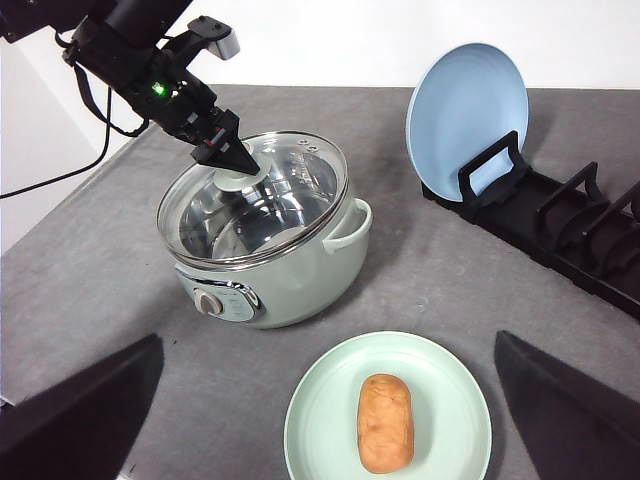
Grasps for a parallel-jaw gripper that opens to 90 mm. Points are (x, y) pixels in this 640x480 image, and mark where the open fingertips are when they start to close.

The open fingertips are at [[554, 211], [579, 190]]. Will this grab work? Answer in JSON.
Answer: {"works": false, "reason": "too_narrow"}

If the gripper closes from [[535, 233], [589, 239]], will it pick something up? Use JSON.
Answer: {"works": false, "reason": "finger_hits_object"}

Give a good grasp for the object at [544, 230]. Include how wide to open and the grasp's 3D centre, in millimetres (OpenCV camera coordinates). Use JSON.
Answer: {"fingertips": [[545, 192], [584, 213]], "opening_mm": 52, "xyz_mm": [281, -43, 541]}

